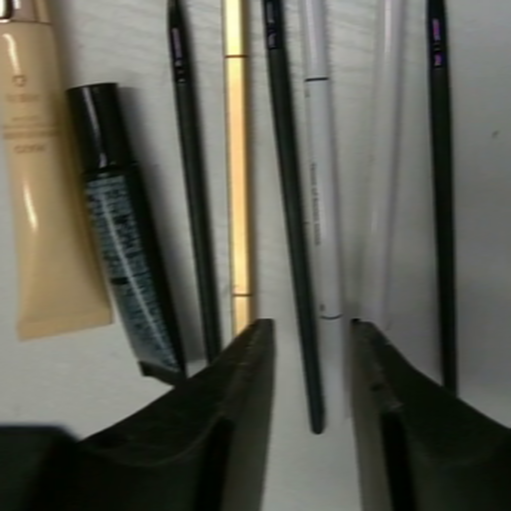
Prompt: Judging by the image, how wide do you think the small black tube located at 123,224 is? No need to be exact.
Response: 18 mm

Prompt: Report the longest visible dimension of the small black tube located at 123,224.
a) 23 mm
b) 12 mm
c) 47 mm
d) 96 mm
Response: d

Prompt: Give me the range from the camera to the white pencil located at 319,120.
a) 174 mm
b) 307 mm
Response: a

